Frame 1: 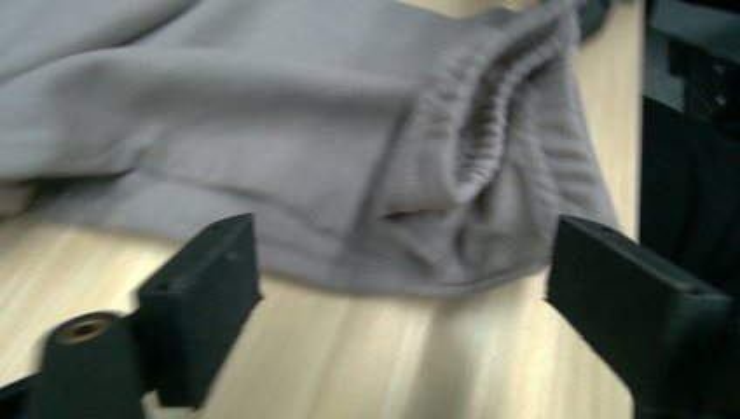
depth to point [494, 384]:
13.4cm
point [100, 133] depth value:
15.8cm
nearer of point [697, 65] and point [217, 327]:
point [217, 327]
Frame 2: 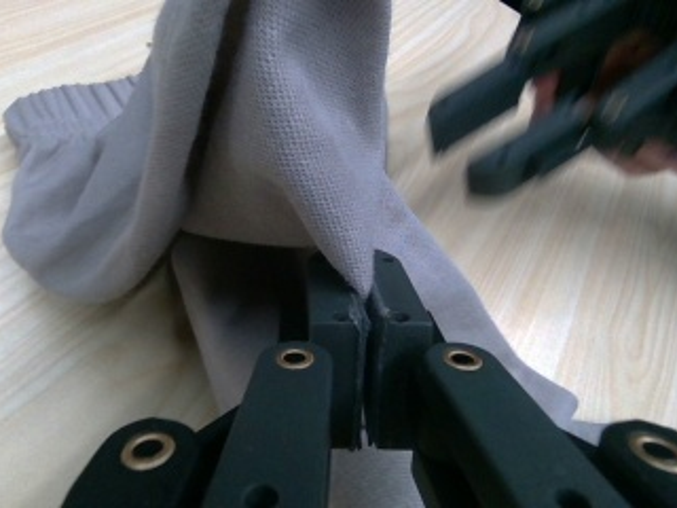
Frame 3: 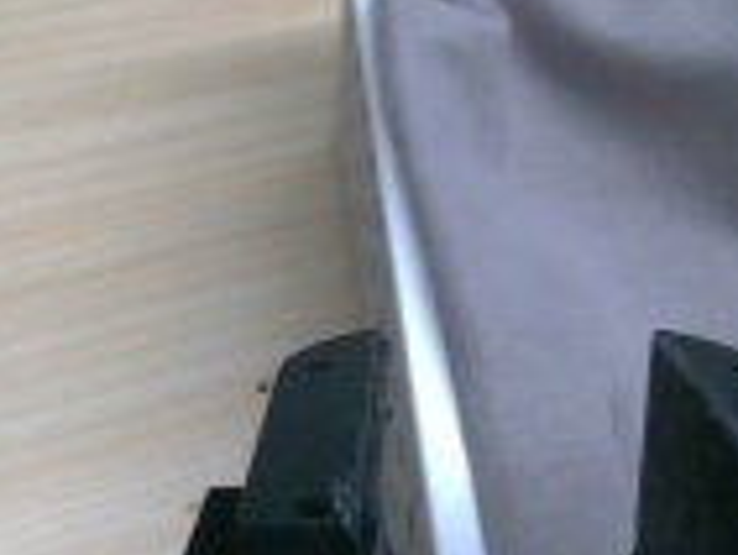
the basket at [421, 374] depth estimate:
15.4cm
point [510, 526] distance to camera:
15.1cm
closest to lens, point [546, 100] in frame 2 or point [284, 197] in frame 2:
point [284, 197] in frame 2
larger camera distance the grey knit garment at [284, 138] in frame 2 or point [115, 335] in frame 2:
point [115, 335] in frame 2
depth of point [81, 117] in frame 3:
28.6cm
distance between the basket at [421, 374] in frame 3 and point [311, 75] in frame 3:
17.1cm
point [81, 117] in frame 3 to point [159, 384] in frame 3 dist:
8.6cm
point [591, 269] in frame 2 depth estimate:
27.0cm
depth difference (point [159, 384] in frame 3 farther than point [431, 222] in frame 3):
6.2cm
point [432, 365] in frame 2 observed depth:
7.1cm
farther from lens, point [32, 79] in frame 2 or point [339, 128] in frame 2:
point [32, 79] in frame 2
